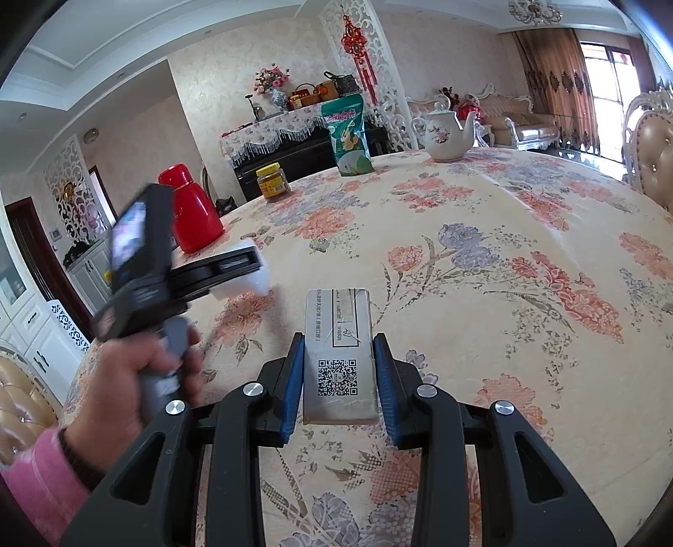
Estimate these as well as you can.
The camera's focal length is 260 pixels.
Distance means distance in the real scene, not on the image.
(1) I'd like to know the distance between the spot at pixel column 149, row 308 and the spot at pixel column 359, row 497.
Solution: Approx. 17 centimeters.
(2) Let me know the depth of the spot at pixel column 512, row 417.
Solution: Approx. 5 centimeters.
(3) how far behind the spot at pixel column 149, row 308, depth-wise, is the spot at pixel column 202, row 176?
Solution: Approx. 221 centimeters.
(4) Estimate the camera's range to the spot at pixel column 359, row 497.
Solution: Approx. 11 centimeters.
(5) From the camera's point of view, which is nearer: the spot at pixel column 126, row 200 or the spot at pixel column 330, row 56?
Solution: The spot at pixel column 330, row 56.
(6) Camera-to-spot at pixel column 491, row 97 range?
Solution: Approx. 301 centimeters.
